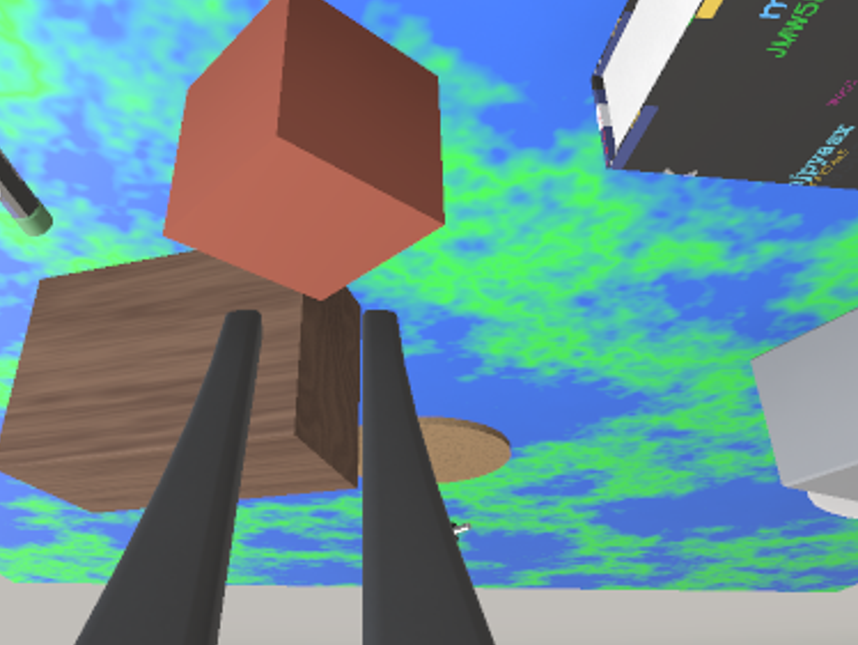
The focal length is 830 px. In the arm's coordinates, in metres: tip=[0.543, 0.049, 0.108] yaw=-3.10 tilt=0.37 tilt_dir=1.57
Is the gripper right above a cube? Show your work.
Cube: pixel (308, 150)
Where the gripper would land: (319, 192)
Offset right in the image ≈ -0.001 m
Offset up in the image ≈ 0.013 m
Image right, in the arm's axes = (cos(yaw), sin(yaw)) = (cos(-3.10), sin(-3.10)) = (-0.999, -0.042)
Image up, in the arm's axes = (-sin(yaw), cos(yaw)) = (0.042, -0.999)
Move = offset right * image right + offset up * image up = -0.001 * (-0.999, -0.042) + 0.013 * (0.042, -0.999) = (0.002, -0.013) m
New position = tip + move = (0.543, 0.049) + (0.002, -0.013) = (0.545, 0.036) m
Distance to move = sqrt(0.002^2 + (-0.013)^2) = 0.013 m
Lined up (within 0.02 m)? 0.013 < 0.02, so yes
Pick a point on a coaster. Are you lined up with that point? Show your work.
Coaster: pixel (457, 448)
Where the gripper would land: (319, 192)
Offset right in the image ≈ 0.054 m
Offset up in the image ≈ -0.264 m
Image right, in the arm's axes = (cos(yaw), sin(yaw)) = (cos(-3.10), sin(-3.10)) = (-0.999, -0.042)
Image up, in the arm's axes = (-sin(yaw), cos(yaw)) = (0.042, -0.999)
Move = offset right * image right + offset up * image up = 0.054 * (-0.999, -0.042) + (-0.264) * (0.042, -0.999) = (-0.065, 0.261) m
New position = tip + move = (0.543, 0.049) + (-0.065, 0.261) = (0.478, 0.310) m
Distance to move = sqrt((-0.065)^2 + 0.261^2) = 0.269 m
Lined up (within 0.02 m)? 0.269 >= 0.02, so no
